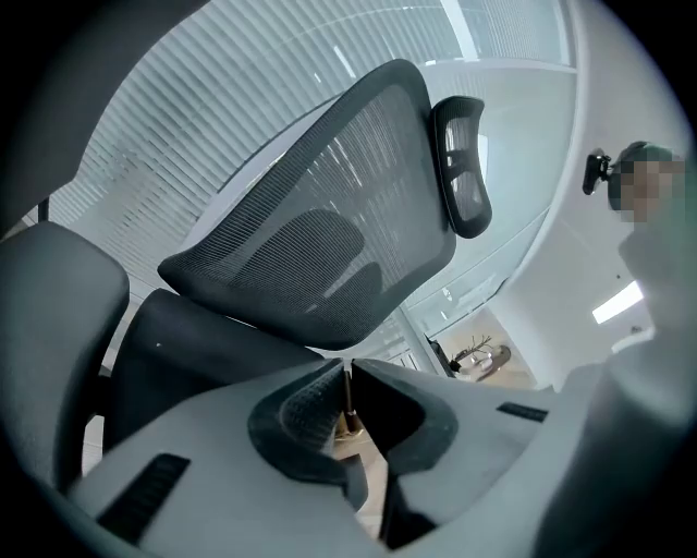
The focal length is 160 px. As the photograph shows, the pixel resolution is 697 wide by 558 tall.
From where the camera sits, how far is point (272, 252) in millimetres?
221

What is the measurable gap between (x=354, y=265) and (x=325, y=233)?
93 millimetres

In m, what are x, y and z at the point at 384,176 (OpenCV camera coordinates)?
(0.063, -0.175, 0.255)

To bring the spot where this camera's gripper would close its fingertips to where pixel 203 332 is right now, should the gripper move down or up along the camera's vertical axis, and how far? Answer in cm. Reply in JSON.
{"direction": "down", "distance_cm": 4.5}

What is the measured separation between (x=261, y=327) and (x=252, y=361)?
0.255 feet

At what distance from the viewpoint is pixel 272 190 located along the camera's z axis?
0.570 feet

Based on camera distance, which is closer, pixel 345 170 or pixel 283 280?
pixel 345 170

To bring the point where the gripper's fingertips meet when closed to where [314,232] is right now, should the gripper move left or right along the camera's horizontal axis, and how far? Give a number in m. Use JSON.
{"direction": "left", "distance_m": 0.059}

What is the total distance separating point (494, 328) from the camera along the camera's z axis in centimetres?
242.9

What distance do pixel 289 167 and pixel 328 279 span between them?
193mm

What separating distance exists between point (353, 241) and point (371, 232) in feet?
0.14

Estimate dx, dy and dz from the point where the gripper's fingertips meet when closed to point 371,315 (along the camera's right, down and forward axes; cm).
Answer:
(5.5, 4.9, 31.9)

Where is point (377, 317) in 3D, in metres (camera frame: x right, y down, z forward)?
(0.081, 0.112, 0.446)

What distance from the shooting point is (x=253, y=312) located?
0.29 metres

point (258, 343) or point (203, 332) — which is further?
point (258, 343)

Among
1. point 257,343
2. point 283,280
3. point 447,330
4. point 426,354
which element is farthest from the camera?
point 447,330

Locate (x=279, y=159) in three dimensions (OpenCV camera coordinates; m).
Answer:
(-0.079, -0.135, 0.157)

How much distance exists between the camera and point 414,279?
451 millimetres

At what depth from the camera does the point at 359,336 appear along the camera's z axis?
0.45 meters

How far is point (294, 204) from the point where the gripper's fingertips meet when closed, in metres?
0.19

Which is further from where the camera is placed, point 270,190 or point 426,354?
point 426,354

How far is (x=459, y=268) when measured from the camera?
943mm

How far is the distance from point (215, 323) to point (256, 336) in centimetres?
9.7

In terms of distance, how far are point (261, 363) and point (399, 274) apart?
0.38 metres

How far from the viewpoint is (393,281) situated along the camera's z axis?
1.337 ft

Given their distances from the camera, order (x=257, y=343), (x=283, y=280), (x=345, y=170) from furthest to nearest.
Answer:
(x=257, y=343)
(x=283, y=280)
(x=345, y=170)

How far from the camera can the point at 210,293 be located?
0.723ft
